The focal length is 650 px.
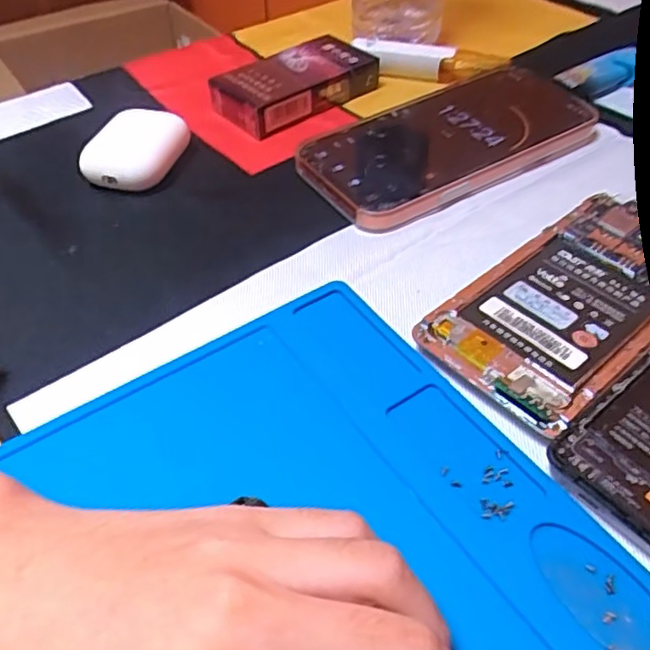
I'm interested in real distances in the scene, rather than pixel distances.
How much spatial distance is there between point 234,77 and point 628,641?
1.145ft

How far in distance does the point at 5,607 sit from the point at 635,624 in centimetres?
17.5

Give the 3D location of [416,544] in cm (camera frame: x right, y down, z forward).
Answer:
(3.0, 7.2, 21.1)

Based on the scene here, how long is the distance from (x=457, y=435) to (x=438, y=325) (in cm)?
4.8

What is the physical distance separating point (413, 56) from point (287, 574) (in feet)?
1.195

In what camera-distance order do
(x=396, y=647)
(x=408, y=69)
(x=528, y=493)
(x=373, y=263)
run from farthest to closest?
(x=408, y=69) > (x=373, y=263) > (x=528, y=493) > (x=396, y=647)

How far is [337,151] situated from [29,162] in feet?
0.588

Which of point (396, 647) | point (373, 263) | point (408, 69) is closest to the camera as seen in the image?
point (396, 647)

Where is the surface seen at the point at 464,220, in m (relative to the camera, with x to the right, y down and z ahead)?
(0.070, -0.053, 0.326)

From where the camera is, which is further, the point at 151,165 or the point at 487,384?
the point at 151,165

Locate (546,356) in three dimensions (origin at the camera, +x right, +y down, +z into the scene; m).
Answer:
(0.086, 0.012, 0.251)

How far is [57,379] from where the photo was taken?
0.853ft

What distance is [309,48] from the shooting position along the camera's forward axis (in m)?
0.421

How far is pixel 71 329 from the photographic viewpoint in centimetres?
27.7

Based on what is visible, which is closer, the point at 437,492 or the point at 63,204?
the point at 437,492

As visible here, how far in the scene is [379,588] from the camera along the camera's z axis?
0.522ft

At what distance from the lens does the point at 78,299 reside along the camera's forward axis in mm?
292

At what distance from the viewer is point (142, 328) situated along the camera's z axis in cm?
27.7

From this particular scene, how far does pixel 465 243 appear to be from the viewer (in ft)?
1.027

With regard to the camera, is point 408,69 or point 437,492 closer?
point 437,492

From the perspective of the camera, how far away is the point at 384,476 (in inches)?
8.96

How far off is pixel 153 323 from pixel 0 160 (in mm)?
180

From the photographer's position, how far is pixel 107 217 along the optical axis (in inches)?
13.26
